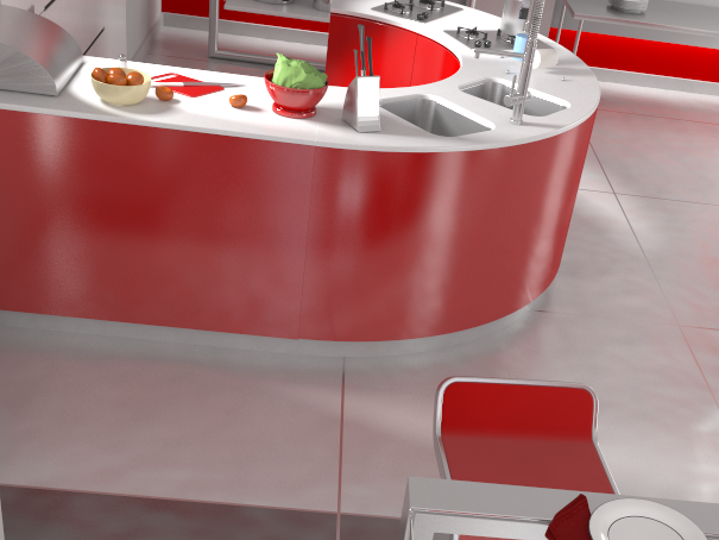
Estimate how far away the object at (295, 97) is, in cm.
376.2
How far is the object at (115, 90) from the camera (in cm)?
363.2
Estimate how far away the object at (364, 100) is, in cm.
371.3
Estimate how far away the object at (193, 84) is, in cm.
386.1
